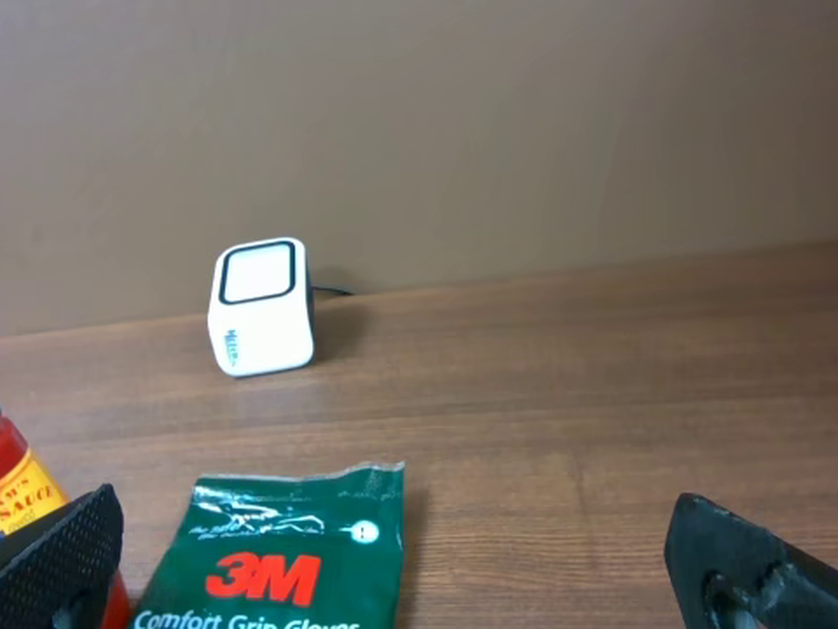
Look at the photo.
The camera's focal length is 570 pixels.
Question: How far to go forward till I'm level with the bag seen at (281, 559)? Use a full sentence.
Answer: In the gripper's forward direction, the gap from the tips to the bag seen at (281, 559) measures 14.7 cm.

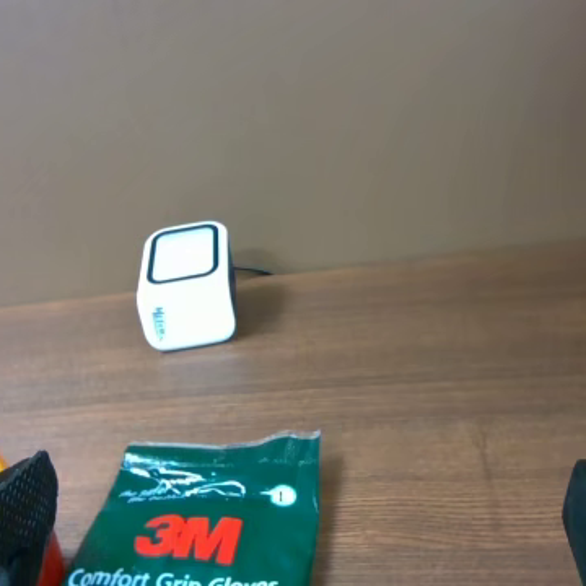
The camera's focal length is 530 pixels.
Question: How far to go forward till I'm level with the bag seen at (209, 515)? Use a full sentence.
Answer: In the gripper's forward direction, the gap from the tips to the bag seen at (209, 515) measures 15.2 cm.

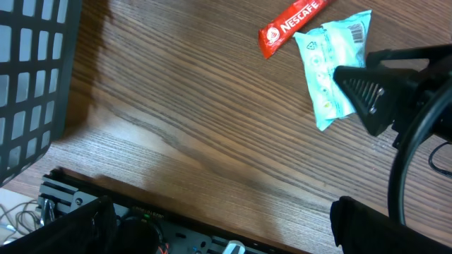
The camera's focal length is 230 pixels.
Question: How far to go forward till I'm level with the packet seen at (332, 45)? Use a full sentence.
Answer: In the gripper's forward direction, the gap from the tips to the packet seen at (332, 45) measures 18.9 cm.

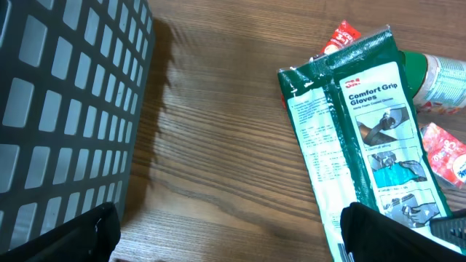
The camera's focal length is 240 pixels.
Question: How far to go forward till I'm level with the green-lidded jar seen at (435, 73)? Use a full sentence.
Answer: In the gripper's forward direction, the gap from the tips to the green-lidded jar seen at (435, 73) measures 19.6 cm.

